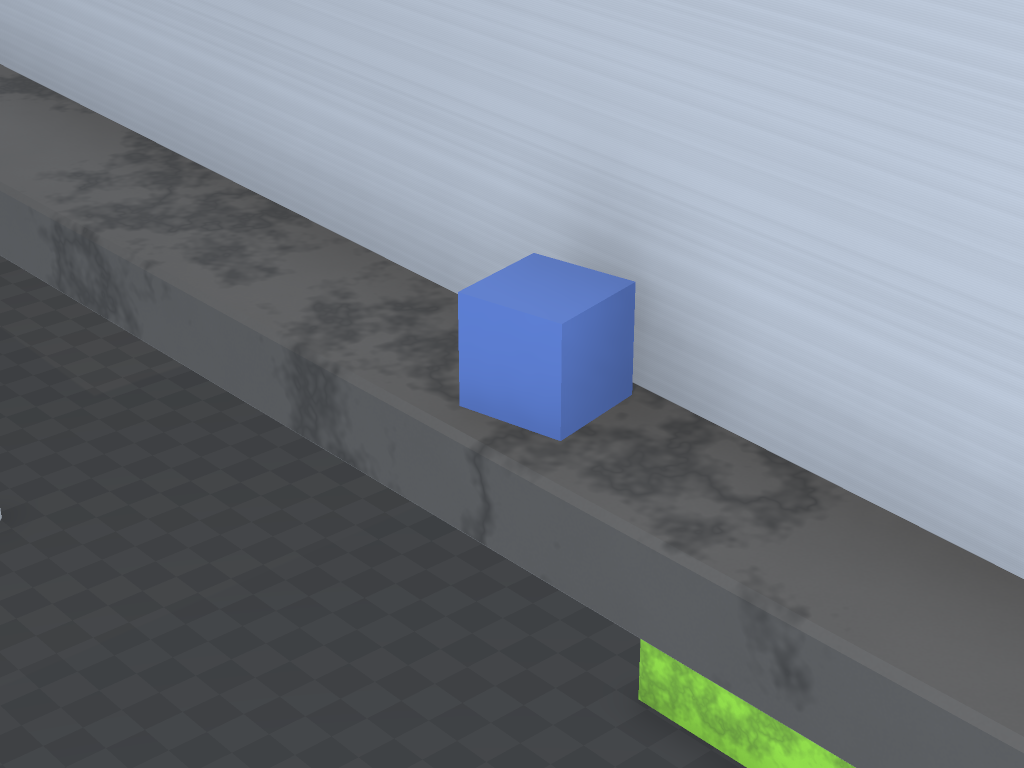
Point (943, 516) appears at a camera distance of 42.2 centimetres.
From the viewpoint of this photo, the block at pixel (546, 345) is 45.8 centimetres away.
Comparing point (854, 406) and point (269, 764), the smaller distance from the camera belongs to point (854, 406).
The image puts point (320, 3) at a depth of 56.2 centimetres.
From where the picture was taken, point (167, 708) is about 162.1 centimetres away.
